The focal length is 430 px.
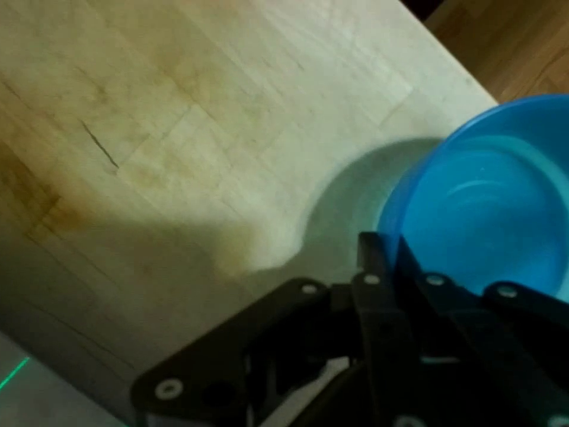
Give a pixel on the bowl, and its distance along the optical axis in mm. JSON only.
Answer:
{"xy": [491, 202], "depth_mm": 193}

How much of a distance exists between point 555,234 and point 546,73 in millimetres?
1104

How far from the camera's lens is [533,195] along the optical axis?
19.0 cm

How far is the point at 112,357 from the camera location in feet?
0.68

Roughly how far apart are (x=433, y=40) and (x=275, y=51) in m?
0.07

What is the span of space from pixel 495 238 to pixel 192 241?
138 mm

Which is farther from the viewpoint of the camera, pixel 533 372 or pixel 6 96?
pixel 6 96

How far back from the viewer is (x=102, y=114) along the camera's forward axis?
19.2 centimetres

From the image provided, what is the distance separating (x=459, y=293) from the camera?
0.12 metres

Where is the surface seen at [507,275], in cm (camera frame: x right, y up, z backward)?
(10.1, -2.8, -19.5)

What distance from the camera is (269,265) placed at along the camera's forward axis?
202mm

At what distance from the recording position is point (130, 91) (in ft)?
0.62

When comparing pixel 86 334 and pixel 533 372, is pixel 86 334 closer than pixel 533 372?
No

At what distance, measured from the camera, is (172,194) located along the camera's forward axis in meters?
0.20

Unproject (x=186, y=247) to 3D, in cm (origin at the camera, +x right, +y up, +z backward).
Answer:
(-4.5, -1.6, -20.0)

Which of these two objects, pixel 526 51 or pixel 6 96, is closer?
pixel 6 96

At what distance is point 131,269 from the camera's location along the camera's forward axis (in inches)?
7.92

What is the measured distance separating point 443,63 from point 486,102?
0.087ft
